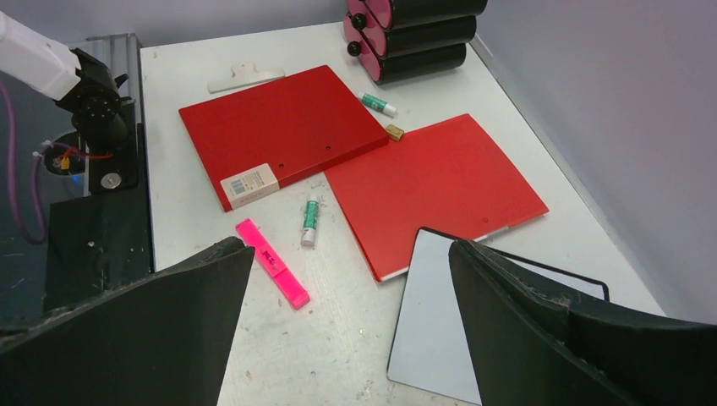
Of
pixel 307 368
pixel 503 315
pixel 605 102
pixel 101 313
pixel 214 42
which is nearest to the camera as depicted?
pixel 101 313

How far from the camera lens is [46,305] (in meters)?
0.477

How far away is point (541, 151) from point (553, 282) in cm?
67.8

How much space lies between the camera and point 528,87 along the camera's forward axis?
0.761m

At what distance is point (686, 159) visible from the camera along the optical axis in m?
0.508

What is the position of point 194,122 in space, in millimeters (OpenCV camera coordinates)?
(-282, -141, 641)

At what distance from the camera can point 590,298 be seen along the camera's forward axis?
88 millimetres

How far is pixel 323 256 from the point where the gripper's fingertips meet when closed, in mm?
407

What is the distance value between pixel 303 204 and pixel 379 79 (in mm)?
304

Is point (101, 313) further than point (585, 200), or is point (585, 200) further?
point (585, 200)

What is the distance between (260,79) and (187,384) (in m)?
0.706

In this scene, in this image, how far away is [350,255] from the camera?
55.4cm

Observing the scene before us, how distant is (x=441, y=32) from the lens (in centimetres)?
67.8

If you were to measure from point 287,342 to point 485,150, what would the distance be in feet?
1.538

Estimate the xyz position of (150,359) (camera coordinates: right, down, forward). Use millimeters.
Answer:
(-44, 33, 77)

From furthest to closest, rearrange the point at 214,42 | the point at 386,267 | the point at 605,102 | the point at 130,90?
the point at 214,42
the point at 130,90
the point at 605,102
the point at 386,267

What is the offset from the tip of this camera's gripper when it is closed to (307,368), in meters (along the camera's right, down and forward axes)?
(-0.059, 0.195, 0.320)

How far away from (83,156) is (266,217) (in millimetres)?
316

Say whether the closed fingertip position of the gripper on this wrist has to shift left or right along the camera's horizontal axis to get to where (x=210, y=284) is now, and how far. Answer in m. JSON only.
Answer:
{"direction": "left", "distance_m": 0.040}

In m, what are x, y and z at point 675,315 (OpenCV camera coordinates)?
(0.492, 0.175, 0.559)

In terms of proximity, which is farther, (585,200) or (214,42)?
(214,42)

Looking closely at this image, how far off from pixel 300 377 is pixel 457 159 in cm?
43.5

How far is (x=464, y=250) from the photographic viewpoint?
5.23 inches

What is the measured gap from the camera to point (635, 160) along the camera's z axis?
0.579 metres

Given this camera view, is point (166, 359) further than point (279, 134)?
No

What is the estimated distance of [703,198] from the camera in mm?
499

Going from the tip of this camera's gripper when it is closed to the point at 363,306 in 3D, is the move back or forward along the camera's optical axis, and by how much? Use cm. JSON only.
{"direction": "forward", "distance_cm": 36.7}
